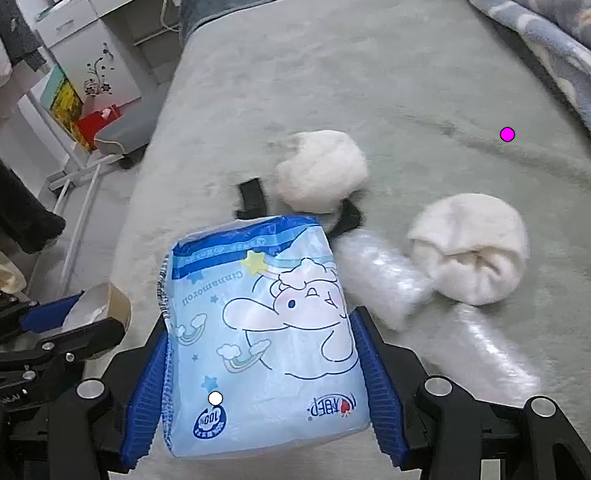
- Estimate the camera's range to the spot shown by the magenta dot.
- Around 27.9 centimeters.
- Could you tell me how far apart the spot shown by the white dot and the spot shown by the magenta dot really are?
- Straight line: 30.7 centimeters.
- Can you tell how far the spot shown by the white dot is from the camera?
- I'd estimate 9.3 centimeters.
